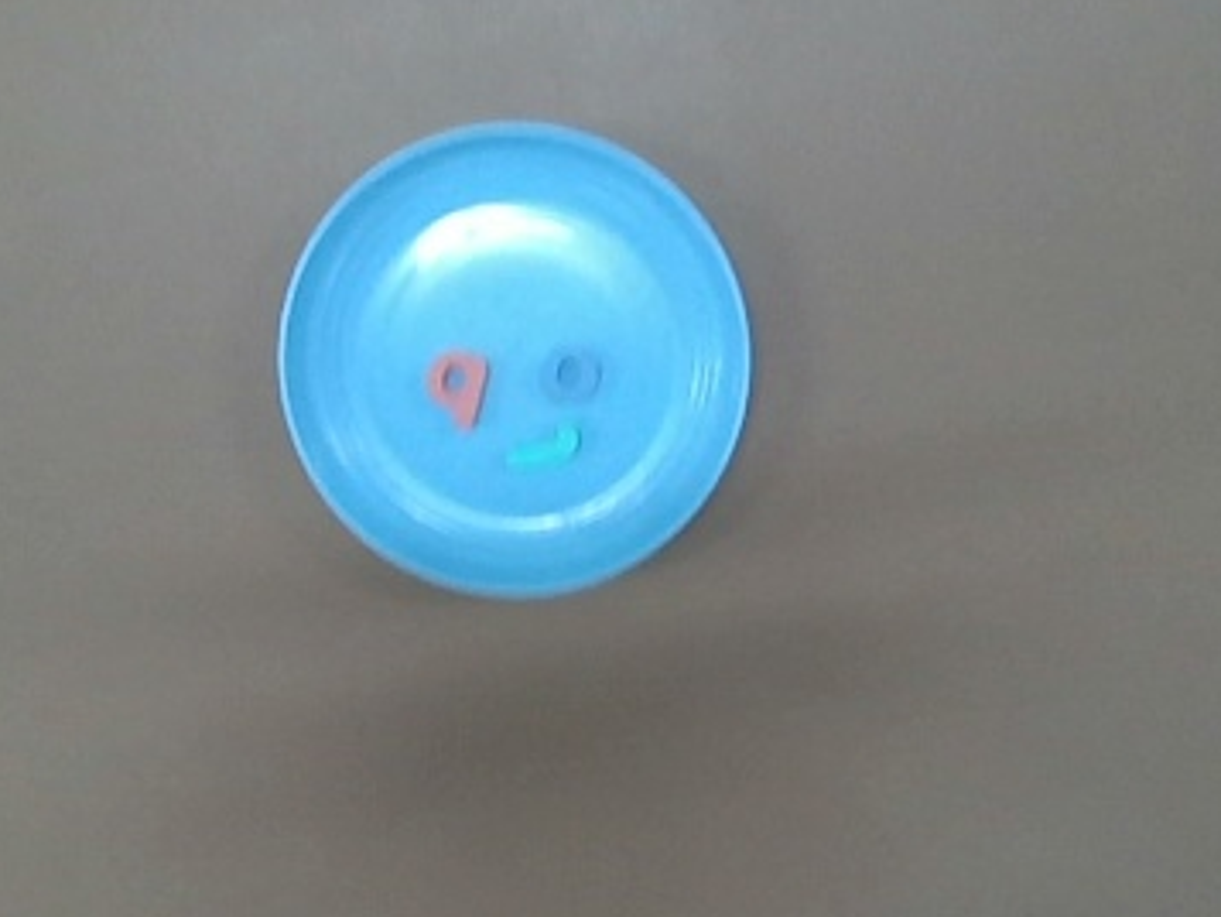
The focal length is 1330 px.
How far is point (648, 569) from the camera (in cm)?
59.2
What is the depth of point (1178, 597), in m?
0.587
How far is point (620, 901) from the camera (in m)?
0.620
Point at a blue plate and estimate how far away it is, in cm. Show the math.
Location: (514, 316)
Edge pixels: (514, 124), (514, 593)
Span in pixels = 593 - 124 = 469 px
Actual span ≈ 19.7 cm
Distance from the camera = focal length · actual span / span in pixels = 1330 · 19.7 / 469 = 55.9 cm
